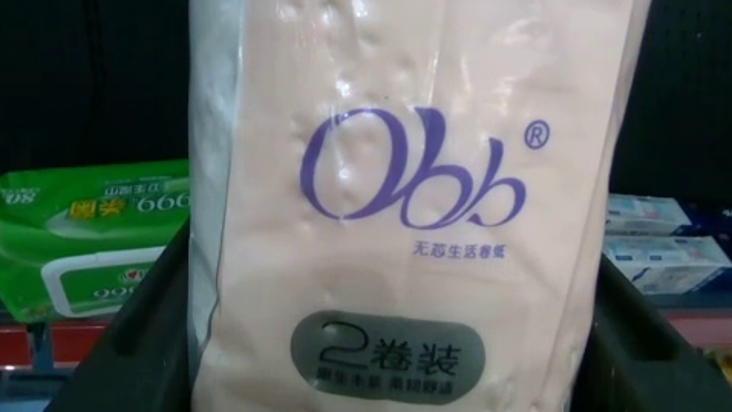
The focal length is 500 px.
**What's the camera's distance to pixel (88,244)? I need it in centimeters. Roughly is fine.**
The depth is 29cm.

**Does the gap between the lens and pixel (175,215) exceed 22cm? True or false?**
True

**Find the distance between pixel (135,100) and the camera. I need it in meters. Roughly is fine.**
0.53m.

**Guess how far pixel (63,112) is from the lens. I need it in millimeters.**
Close to 506mm.

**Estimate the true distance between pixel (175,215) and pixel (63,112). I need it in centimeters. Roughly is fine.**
~29cm

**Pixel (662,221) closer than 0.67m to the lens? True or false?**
True

